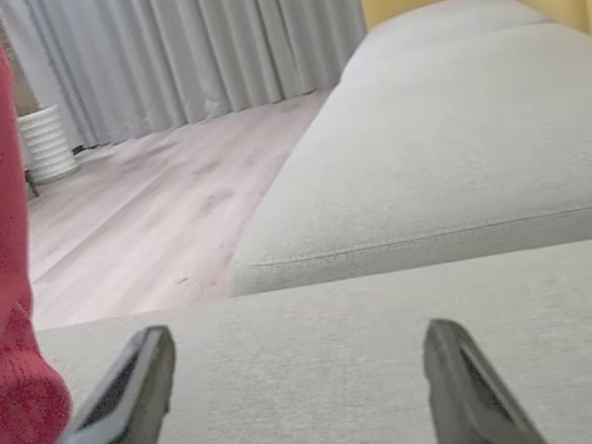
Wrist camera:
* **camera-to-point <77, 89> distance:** 3.99 m
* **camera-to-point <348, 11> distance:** 3.59 m
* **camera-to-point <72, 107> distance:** 4.03 m
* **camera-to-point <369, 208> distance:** 0.63 m
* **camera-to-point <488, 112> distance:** 0.77 m
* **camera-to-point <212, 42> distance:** 3.76 m
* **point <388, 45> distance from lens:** 1.77 m
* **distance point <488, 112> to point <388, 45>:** 1.06 m
